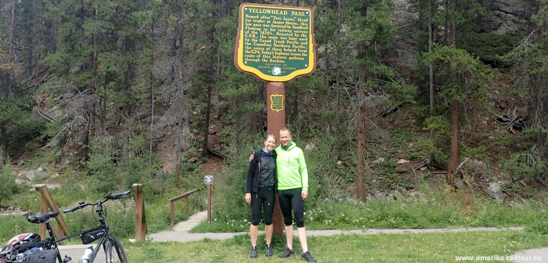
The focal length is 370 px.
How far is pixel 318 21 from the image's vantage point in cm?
1845

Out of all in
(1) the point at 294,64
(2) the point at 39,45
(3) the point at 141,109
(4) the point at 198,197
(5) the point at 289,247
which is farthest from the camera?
(2) the point at 39,45

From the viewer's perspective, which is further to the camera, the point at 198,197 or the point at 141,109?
the point at 141,109

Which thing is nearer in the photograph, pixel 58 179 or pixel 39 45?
pixel 58 179

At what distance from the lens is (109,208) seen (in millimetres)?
8062

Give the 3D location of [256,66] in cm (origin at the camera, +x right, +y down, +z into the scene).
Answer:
(-32, -116, 652)

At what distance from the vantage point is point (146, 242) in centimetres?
621

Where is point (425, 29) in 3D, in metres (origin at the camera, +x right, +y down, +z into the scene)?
(8.30, -5.57, 20.20)

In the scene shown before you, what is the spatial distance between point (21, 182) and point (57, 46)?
10.5m

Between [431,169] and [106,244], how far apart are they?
17.0 meters

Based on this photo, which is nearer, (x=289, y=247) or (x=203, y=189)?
(x=289, y=247)

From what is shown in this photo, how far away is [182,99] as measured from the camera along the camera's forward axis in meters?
20.6

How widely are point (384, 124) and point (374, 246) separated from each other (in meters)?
16.7

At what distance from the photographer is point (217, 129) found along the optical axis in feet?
80.9

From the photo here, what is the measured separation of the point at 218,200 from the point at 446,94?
1325cm

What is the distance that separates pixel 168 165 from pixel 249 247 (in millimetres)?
16324

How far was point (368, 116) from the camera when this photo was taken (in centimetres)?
1992

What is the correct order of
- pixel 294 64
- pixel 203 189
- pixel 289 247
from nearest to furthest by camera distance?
1. pixel 289 247
2. pixel 294 64
3. pixel 203 189

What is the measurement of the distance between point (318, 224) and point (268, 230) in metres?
2.47

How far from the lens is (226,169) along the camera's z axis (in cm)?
1009

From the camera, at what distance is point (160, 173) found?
65.3ft

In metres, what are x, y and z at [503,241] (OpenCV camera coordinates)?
(3.60, 1.73, 5.78)

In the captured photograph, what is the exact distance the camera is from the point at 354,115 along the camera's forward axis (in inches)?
662
